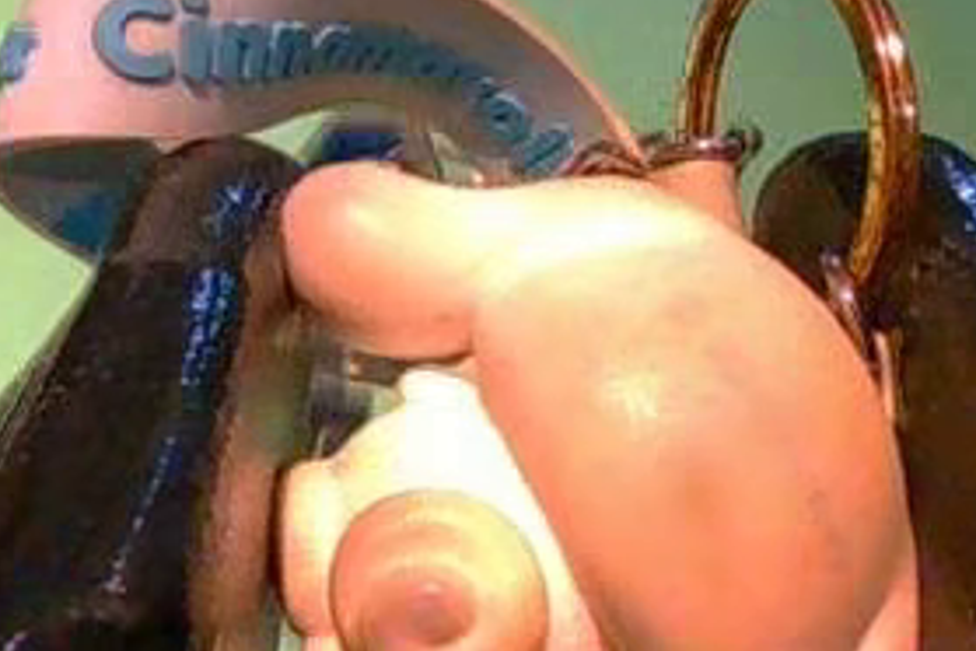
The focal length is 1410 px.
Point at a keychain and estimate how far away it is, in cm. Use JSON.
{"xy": [627, 474], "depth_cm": 7.0}
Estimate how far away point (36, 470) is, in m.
0.064
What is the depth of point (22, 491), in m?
0.064
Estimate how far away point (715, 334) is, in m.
0.073
